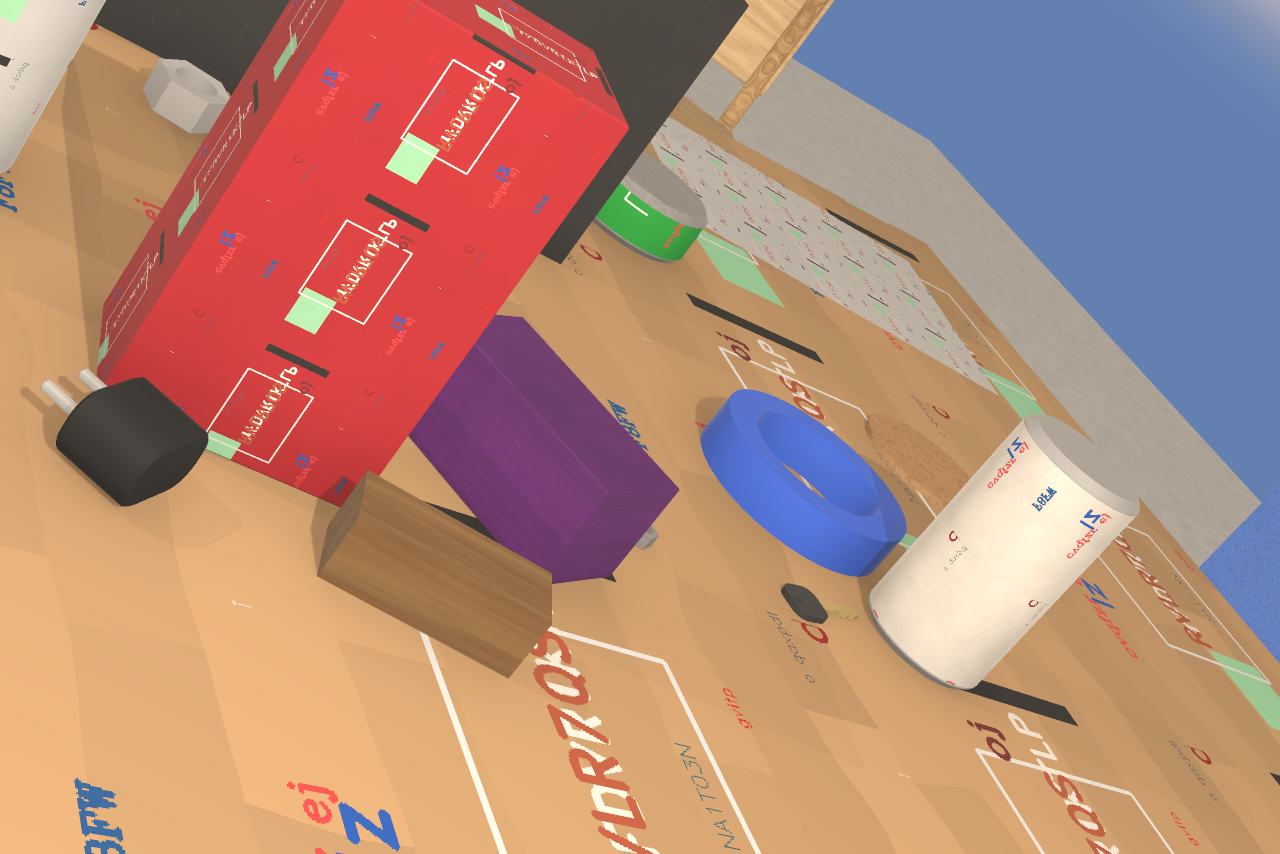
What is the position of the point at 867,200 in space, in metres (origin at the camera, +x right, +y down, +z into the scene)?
(0.702, -0.699, 5.459)

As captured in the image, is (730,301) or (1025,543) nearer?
(1025,543)

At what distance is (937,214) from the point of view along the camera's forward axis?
5.988 m

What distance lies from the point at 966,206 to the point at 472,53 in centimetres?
609.3

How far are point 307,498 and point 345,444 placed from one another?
2.4 cm

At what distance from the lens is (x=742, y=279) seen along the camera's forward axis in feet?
3.755

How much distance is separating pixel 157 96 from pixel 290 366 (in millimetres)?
258

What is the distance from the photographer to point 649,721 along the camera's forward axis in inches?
24.94

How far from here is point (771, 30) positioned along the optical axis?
2753 mm

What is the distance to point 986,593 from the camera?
795mm

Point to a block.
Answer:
(437,575)

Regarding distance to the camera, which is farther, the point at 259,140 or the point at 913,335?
the point at 913,335

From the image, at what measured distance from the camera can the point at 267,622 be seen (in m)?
0.540

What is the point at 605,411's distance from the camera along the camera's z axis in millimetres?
699

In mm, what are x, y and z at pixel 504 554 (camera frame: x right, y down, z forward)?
(-46, 44, 607)

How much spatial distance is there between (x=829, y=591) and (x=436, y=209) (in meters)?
0.340

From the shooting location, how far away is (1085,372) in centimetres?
544.2

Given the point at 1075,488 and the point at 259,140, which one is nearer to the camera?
the point at 259,140
